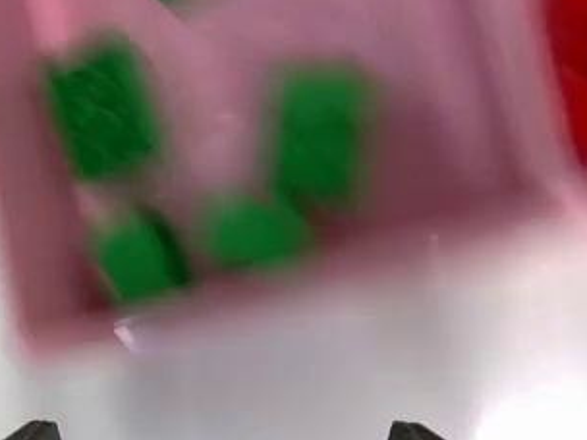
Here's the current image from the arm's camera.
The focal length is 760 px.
If a cursor that belongs on the green brick at pixel (138, 251) sat on the block at pixel (323, 101) instead, which way would it be off, right or left?
Answer:
Right
Facing the same way as the lens, would the green brick at pixel (138, 251) be off to your left or right?
Answer:
Left
Cutting the print down the middle and keeping only the left piece, would you still have most of the small green lego at pixel (99, 95)?
Answer:
Yes
Counting sideways only, which of the block at pixel (323, 101) or the small green lego at pixel (99, 95) sits farther from the right side of the frame?
Answer:
The small green lego
Plotting raw top-origin pixel (x, y) centers on a standard y-up chart, which point sits nearer the chart's top, the small green lego at pixel (99, 95) or the green brick at pixel (138, 251)?
Answer:
The green brick
